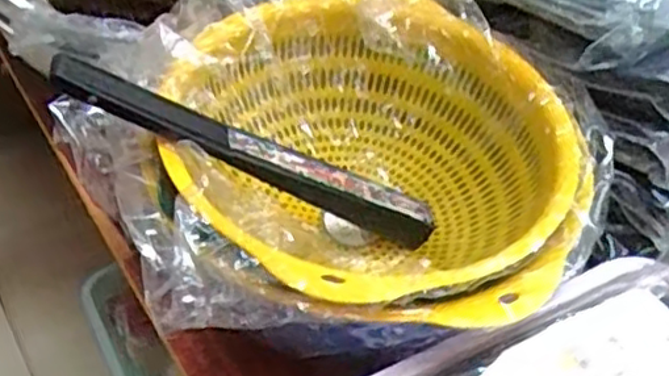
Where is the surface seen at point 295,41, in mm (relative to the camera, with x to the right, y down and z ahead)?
(-28, -104, 576)

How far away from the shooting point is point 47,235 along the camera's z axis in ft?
4.113

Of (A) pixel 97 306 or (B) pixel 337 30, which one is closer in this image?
(B) pixel 337 30

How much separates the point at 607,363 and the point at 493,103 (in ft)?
0.652

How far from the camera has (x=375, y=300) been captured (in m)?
0.405

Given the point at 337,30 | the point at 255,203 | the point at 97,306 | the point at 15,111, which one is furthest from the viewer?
the point at 15,111

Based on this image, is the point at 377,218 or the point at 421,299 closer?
the point at 421,299

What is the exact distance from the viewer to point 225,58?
0.529 metres

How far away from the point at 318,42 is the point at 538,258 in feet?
0.766

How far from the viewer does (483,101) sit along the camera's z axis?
572 millimetres

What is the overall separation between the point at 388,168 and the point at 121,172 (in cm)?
22.2

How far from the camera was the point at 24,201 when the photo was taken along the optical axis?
126.8cm

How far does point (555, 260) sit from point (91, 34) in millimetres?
364

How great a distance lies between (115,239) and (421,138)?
0.776 ft

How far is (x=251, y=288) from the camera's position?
1.334 feet

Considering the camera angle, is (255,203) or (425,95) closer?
(255,203)

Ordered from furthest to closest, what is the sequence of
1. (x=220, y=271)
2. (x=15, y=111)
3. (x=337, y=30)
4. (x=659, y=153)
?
(x=15, y=111) > (x=337, y=30) > (x=659, y=153) > (x=220, y=271)

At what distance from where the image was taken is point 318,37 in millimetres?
580

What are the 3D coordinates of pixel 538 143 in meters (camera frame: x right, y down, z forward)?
(0.129, -0.028, 0.515)

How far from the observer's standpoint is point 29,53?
1.999ft

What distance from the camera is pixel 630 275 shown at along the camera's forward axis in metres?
0.503

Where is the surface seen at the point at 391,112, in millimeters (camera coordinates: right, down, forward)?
(43, -57, 613)

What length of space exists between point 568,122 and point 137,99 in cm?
26.3
